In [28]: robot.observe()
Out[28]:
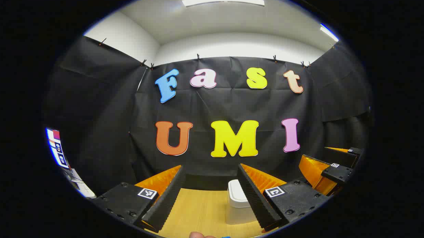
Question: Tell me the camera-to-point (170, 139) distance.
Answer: 0.687 metres

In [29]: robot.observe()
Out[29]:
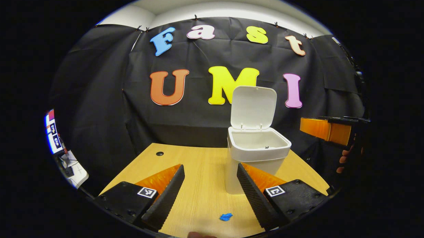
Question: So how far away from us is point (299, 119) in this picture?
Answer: 0.568 metres

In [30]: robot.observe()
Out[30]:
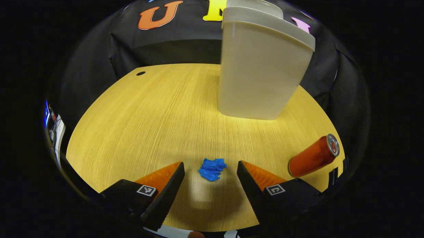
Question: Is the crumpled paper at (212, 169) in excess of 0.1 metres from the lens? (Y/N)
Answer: Y

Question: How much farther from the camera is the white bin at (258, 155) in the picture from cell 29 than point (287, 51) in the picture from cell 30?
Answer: 0.120 metres

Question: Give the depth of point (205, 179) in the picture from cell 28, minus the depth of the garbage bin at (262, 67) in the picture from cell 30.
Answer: 0.452 metres

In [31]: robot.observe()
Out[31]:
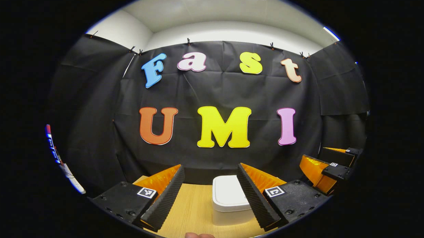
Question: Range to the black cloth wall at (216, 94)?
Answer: 0.638 metres

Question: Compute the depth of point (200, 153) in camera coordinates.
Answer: 0.577 metres

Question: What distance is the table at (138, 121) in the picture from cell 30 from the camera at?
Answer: 0.204 metres

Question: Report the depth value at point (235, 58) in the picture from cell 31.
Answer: 0.675 metres

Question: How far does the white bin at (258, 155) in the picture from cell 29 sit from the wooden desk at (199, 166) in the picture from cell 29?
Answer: 0.338 metres

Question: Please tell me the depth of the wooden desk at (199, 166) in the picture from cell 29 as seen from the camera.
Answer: 0.471 metres

